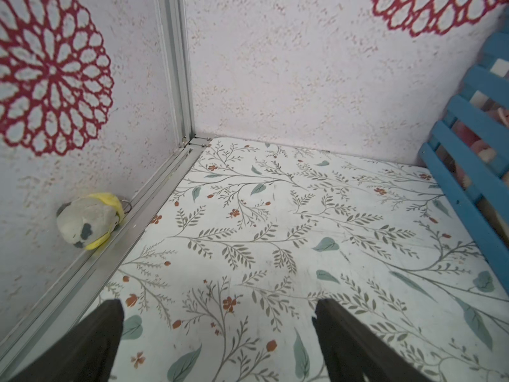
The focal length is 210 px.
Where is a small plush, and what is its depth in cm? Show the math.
Position in the image: (89, 220)
Edges: (82, 197), (102, 244)
Apparent size = sqrt((102 - 82)^2 + (244 - 197)^2) = 51 px
Real size ≈ 6.1 cm
Depth = focal length * real size / apparent size = 210 * 6.1 / 51 = 25.1 cm
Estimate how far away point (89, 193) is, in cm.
30.3
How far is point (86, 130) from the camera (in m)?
0.282
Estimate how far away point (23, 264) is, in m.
0.238
